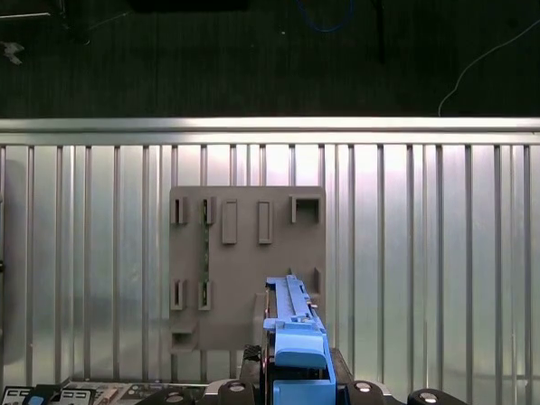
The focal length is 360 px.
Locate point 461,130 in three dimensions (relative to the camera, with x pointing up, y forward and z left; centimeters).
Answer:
(9.7, 48.2, -25.9)

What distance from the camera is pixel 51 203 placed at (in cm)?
48.4

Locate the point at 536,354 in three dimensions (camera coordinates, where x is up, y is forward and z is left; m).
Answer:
(-0.206, 0.474, -0.361)

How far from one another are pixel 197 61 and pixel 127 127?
2.935 ft

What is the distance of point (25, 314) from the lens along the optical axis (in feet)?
1.572

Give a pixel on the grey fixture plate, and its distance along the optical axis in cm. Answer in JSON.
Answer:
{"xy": [244, 252], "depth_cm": 46.9}

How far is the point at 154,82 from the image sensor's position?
1.283 metres

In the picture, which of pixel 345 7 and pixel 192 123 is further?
pixel 345 7

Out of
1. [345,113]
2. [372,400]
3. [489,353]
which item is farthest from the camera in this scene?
[345,113]

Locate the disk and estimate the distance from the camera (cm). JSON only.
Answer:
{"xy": [292, 328], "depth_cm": 13.7}

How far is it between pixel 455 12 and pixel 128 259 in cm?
140.9

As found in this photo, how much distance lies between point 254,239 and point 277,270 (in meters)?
0.051

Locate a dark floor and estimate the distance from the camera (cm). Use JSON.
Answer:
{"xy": [207, 53], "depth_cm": 128.2}

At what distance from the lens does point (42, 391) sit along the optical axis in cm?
34.3

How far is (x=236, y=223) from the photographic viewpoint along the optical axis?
46.5cm

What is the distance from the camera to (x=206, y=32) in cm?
128.5

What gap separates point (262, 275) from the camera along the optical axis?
470 mm

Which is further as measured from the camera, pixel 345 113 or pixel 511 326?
pixel 345 113

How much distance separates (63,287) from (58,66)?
1125mm

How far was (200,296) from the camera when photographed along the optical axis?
1.494 ft
